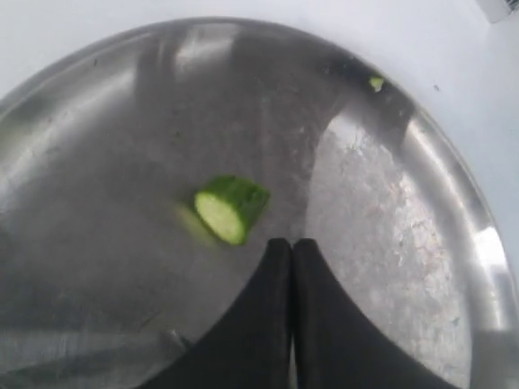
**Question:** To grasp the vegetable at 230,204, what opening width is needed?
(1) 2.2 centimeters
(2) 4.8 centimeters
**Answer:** (1) 2.2 centimeters

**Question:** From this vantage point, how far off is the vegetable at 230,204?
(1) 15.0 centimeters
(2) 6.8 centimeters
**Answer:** (1) 15.0 centimeters

